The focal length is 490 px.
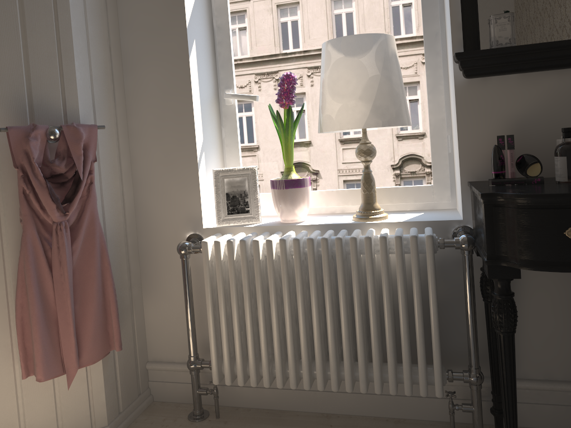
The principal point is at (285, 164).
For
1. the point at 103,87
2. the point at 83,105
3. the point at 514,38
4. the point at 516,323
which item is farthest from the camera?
the point at 103,87

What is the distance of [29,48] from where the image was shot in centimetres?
161

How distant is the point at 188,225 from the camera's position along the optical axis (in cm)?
192

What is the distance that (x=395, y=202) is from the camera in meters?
1.95

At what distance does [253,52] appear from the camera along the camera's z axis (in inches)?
81.6

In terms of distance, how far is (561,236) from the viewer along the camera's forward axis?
119 centimetres

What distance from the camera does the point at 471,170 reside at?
1.64m

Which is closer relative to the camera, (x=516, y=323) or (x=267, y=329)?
(x=516, y=323)

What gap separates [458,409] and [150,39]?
1.71 metres

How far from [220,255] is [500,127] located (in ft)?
3.39

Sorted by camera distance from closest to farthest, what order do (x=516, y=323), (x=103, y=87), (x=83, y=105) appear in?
(x=516, y=323), (x=83, y=105), (x=103, y=87)

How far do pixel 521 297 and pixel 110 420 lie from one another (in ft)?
4.85

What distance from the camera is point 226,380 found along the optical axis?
1.73 m

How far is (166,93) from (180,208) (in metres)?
0.45

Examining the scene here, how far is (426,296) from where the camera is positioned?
170 cm

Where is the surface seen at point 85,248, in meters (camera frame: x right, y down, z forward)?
(-0.68, 0.29, 1.68)

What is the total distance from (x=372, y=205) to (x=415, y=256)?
0.30 m

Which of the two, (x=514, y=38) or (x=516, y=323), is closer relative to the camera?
(x=516, y=323)

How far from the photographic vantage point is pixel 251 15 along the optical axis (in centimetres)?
207

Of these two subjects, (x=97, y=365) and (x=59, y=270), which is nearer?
(x=59, y=270)

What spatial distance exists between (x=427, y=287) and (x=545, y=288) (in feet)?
1.21

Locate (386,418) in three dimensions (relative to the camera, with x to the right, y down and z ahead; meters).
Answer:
(0.36, 0.90, 1.74)

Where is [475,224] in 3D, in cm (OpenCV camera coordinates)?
(60, 19, 155)
